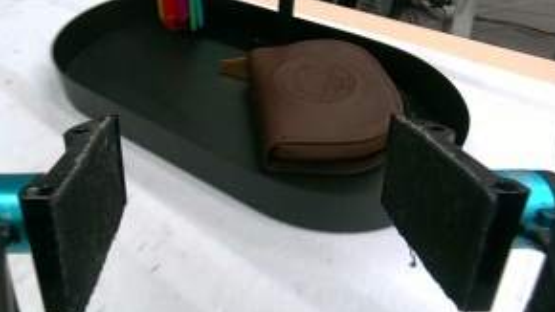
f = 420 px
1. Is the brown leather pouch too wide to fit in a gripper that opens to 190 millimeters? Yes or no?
no
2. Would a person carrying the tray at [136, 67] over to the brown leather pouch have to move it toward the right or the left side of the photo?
right
